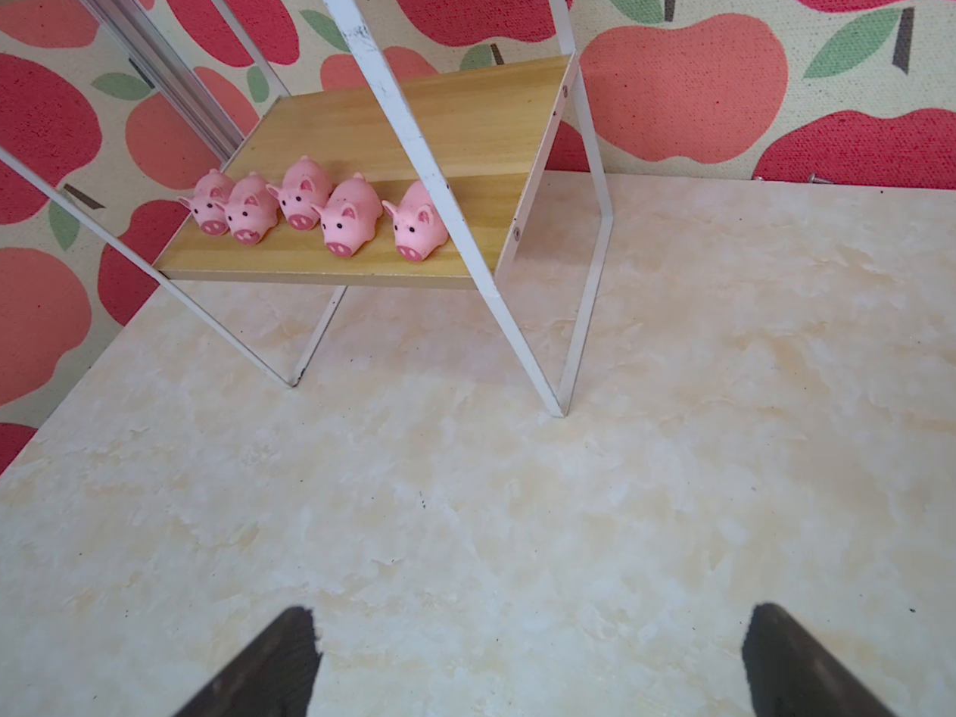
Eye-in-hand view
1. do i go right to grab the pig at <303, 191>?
No.
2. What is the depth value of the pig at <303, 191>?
13.2 in.
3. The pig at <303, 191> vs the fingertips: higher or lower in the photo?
Higher.
